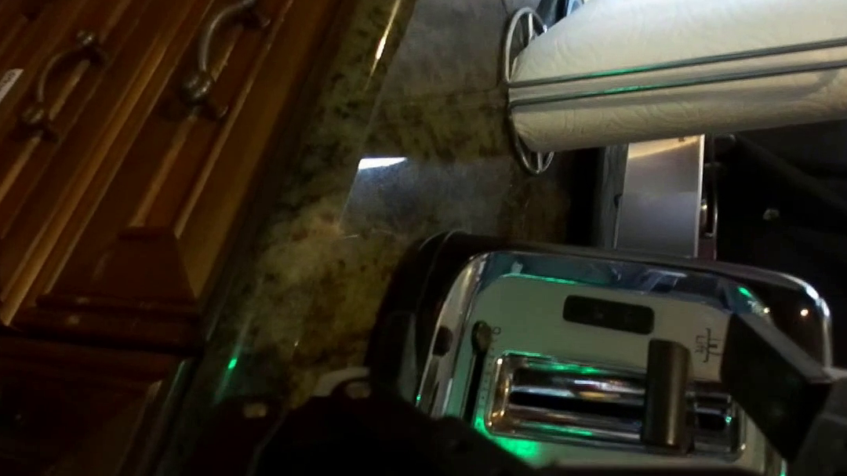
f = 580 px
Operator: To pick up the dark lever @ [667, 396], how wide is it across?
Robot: approximately 1.4 centimetres
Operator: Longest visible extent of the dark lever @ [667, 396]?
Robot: approximately 3.9 centimetres
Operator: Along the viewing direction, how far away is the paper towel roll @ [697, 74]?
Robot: approximately 35.5 centimetres
